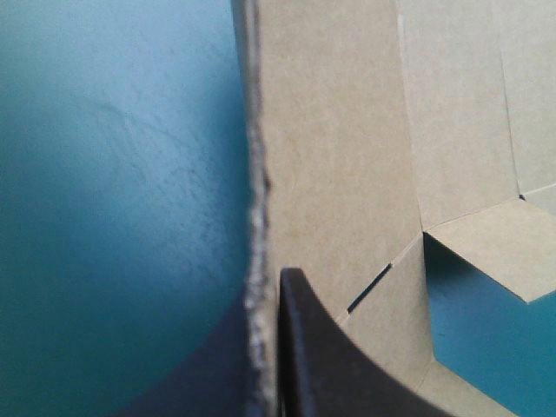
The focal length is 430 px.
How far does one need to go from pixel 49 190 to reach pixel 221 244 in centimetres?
13.5

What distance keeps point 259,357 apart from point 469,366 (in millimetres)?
306

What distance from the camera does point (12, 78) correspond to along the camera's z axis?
0.344 metres

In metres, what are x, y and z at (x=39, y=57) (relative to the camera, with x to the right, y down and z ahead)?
(-0.190, -0.105, 0.351)

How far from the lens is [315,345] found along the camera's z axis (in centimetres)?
7.9

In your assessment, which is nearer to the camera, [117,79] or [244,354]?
[244,354]

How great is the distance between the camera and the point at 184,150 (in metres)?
0.346

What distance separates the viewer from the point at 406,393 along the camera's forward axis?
0.063m

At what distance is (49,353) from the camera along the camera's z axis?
30.1 centimetres

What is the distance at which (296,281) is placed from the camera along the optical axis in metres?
0.106

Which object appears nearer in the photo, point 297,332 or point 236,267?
point 297,332

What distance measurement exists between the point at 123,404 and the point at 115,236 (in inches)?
4.58

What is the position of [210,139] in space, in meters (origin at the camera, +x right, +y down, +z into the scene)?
(-0.052, -0.039, 0.351)

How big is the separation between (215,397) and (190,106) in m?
0.316

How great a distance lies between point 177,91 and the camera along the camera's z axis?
1.175ft

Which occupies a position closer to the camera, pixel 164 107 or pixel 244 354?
pixel 244 354

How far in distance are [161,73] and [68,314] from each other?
0.200 metres

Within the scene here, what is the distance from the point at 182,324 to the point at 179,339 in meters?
0.010

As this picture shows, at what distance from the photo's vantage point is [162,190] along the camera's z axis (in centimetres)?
33.6

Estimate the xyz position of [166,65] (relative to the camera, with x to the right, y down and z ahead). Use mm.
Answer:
(-91, -102, 363)

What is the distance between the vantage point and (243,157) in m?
0.350
